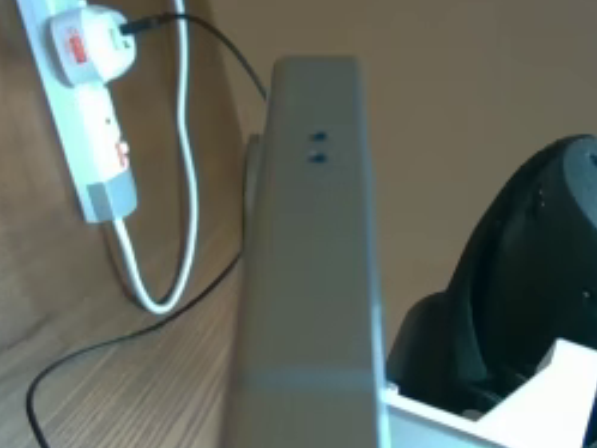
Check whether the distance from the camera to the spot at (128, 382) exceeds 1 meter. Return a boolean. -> False
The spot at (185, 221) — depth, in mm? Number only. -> 774
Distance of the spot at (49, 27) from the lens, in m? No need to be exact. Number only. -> 0.54
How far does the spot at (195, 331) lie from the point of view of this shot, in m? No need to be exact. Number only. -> 0.75
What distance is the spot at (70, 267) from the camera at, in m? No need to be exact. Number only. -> 0.56
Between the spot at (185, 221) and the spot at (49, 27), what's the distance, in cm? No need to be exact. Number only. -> 27
